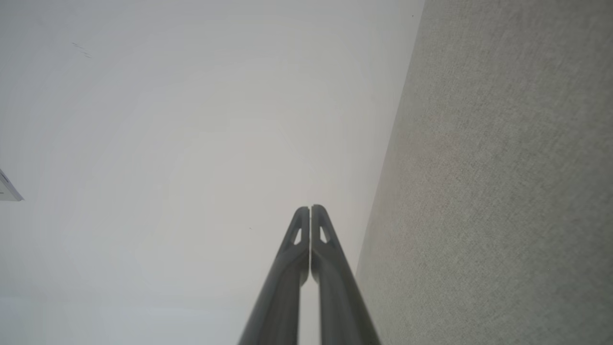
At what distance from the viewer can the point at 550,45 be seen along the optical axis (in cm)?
13.0

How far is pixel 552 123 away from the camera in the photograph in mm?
131

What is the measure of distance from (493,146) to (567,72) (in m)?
0.065

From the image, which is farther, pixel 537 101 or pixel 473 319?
pixel 473 319

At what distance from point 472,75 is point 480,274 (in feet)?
0.550

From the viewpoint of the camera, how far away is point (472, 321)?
0.195m

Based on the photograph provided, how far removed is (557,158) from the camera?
0.128 meters

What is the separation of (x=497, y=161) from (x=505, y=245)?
0.061 m

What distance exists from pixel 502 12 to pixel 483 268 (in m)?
0.197

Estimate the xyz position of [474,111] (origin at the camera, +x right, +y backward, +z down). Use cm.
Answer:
(14.3, -19.7, -5.1)

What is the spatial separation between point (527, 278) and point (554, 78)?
0.125 meters

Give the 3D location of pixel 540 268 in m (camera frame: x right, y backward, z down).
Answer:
(0.144, -0.138, 0.060)

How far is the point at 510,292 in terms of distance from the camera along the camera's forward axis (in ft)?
0.524

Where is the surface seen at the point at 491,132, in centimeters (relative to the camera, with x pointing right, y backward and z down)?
(14.2, -17.9, -3.0)

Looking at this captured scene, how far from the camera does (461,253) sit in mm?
211

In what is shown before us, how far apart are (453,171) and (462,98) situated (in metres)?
0.068

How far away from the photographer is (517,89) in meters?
0.154

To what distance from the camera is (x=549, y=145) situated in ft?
0.437

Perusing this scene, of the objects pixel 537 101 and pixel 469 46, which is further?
pixel 469 46

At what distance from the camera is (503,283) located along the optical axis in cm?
16.5
